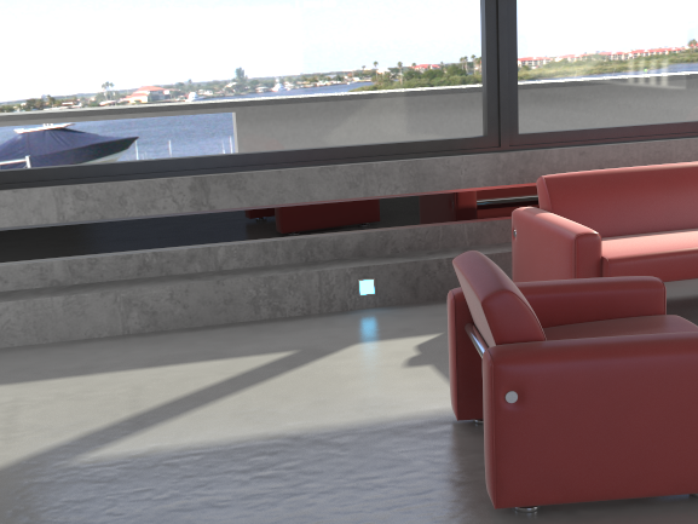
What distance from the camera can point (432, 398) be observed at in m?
5.58

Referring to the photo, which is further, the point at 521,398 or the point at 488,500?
the point at 488,500

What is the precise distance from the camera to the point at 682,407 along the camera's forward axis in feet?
13.5

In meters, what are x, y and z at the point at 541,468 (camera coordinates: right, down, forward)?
(0.75, 0.80, 4.13)

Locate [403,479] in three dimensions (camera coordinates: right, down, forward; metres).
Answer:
(0.23, 0.94, 4.59)

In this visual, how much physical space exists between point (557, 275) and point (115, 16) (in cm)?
334

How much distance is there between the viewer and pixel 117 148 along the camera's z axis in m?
7.33

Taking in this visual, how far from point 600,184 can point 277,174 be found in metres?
2.20

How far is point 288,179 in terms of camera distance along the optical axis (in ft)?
24.5

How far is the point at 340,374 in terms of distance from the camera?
238 inches

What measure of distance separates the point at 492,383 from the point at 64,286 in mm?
4035

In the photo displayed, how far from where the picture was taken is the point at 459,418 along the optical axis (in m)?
5.13

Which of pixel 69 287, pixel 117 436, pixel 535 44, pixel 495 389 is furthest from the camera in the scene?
pixel 535 44

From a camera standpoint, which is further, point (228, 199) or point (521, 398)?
point (228, 199)

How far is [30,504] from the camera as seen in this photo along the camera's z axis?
457 cm

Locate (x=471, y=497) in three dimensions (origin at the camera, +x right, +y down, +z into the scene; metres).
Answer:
(0.50, 0.97, 4.38)

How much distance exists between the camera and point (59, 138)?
7230 millimetres

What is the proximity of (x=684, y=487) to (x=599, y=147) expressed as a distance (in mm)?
4194

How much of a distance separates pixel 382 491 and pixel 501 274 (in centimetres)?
104

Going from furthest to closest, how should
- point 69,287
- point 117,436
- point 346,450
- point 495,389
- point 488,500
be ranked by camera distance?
point 69,287
point 117,436
point 346,450
point 488,500
point 495,389

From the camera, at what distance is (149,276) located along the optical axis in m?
7.39

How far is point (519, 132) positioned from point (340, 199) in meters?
1.47

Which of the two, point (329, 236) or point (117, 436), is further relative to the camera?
point (329, 236)
